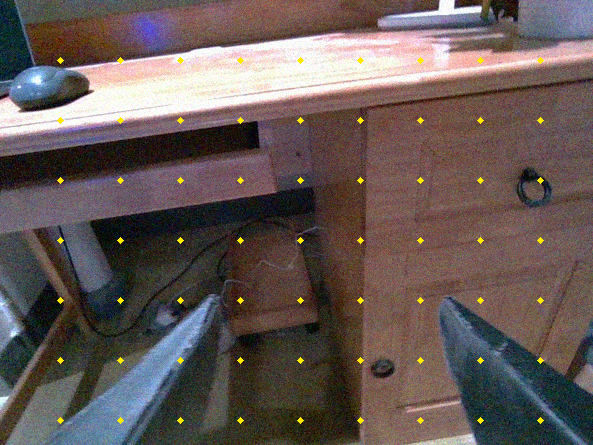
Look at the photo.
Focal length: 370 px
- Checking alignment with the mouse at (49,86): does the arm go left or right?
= left
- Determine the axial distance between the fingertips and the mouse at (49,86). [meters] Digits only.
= 0.338
